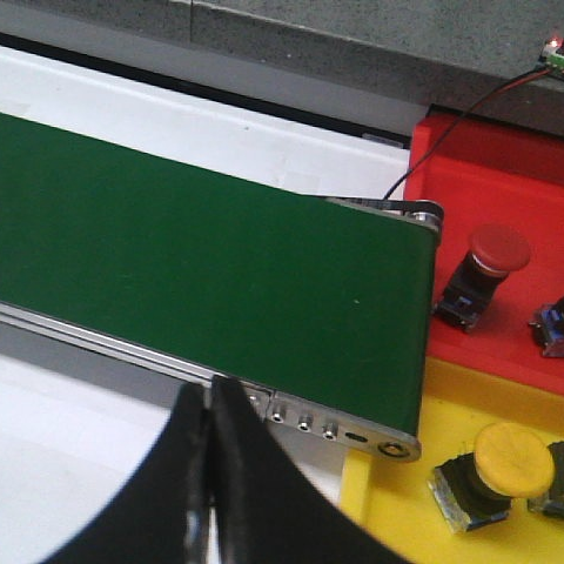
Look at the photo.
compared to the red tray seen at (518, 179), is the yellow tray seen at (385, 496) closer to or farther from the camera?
Closer.
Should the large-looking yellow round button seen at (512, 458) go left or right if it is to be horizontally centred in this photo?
Left.
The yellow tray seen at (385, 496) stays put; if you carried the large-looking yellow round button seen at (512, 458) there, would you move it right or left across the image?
Left.
